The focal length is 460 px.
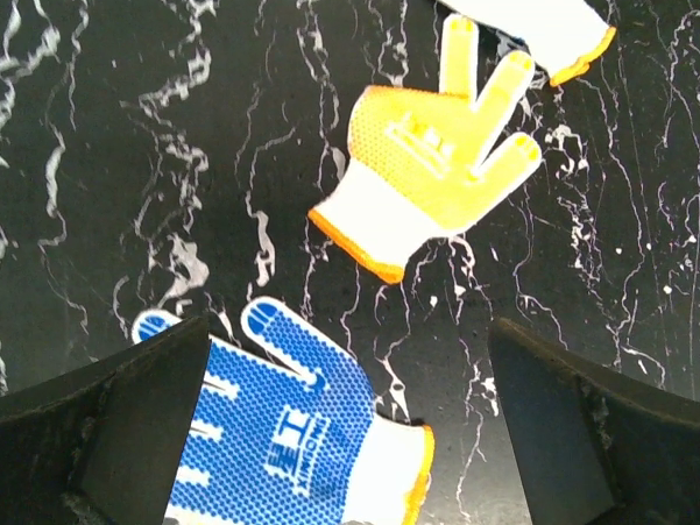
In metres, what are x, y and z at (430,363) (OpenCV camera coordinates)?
(0.057, 0.072, 0.321)

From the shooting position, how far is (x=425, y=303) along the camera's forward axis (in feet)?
1.075

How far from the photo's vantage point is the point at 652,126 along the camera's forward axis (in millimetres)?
377

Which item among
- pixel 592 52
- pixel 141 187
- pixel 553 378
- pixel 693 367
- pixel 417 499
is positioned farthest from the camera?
pixel 592 52

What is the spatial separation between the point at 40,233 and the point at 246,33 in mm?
207

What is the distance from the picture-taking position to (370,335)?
1.047ft

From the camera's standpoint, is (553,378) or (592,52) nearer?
(553,378)

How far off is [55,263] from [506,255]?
316 mm

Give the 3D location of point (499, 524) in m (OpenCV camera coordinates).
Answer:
(0.102, 0.180, 0.307)

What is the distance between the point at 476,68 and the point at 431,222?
13.8cm

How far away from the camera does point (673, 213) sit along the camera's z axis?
36.4 cm

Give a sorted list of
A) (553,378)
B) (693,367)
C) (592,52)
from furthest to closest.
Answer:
(592,52) > (693,367) > (553,378)

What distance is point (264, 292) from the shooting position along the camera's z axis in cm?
31.5

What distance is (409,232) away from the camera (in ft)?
1.063

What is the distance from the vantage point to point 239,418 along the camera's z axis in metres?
0.291

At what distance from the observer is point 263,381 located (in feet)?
0.982

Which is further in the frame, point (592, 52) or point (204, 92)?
point (592, 52)

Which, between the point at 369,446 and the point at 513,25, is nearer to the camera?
the point at 369,446

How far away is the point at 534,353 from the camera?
112mm

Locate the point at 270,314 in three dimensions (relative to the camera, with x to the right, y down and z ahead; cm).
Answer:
(-5.4, 3.6, 30.9)

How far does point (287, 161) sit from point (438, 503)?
26.1 cm

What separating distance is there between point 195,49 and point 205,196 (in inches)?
4.51

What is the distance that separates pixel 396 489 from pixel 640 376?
0.202 m
